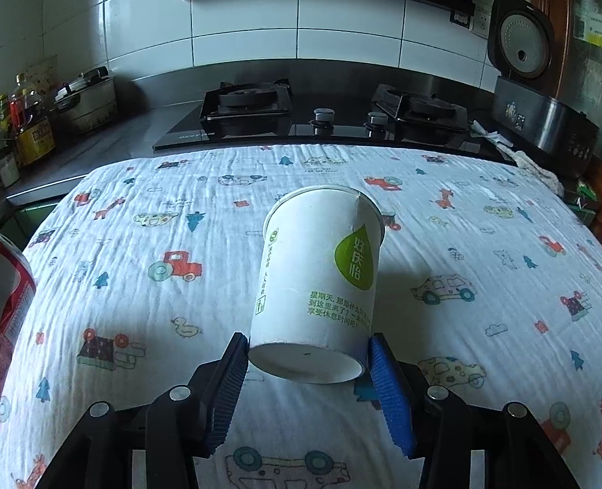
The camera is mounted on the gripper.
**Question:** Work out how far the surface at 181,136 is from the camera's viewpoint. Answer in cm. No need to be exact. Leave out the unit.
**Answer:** 48

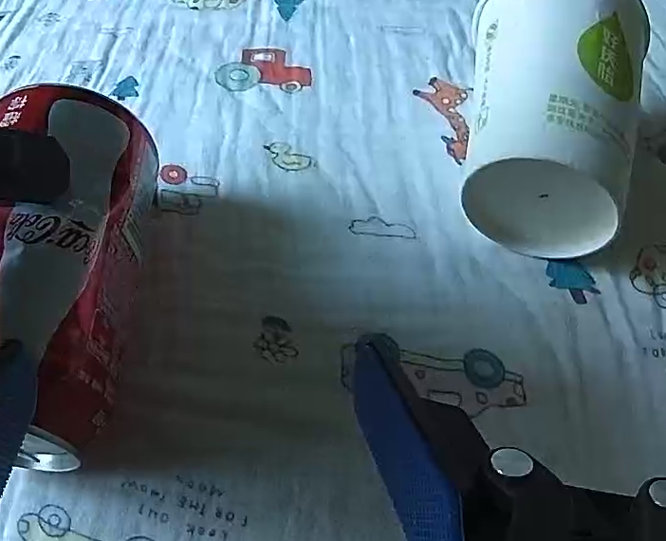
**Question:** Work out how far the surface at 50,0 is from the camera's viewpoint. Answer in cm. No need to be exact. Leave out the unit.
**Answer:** 32

